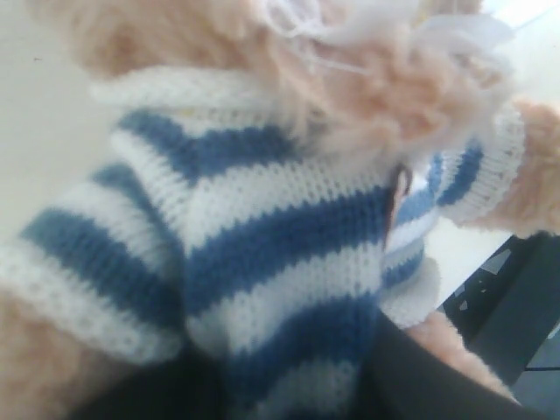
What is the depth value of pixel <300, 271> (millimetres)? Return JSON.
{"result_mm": 83}

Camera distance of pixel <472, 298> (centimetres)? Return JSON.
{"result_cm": 48.8}

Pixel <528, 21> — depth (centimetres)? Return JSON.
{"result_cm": 40.2}

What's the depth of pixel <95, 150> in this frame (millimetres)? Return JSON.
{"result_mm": 236}

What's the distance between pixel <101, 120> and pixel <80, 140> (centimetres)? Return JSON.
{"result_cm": 1.5}

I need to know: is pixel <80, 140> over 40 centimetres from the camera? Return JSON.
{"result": false}

